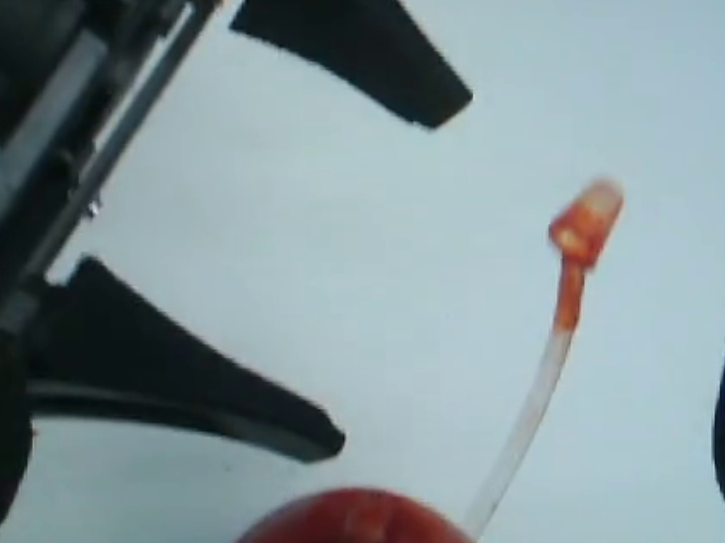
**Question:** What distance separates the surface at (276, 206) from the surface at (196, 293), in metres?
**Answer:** around 0.074m

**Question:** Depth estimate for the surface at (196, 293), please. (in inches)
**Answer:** around 16.6in

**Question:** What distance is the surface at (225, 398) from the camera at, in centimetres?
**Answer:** around 18.2cm

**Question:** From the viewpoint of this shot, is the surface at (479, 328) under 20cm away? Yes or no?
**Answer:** no

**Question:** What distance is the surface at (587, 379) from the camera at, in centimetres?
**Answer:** around 40.0cm

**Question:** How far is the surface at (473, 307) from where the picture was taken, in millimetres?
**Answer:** around 425mm

